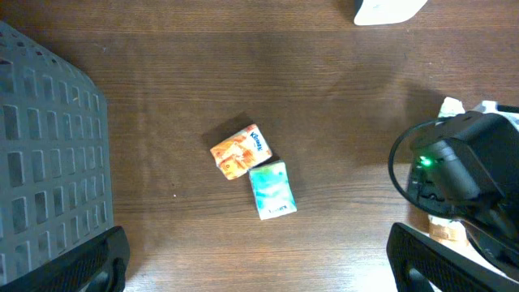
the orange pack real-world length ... 7 centimetres.
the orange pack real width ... 5 centimetres.
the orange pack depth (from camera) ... 37 centimetres.
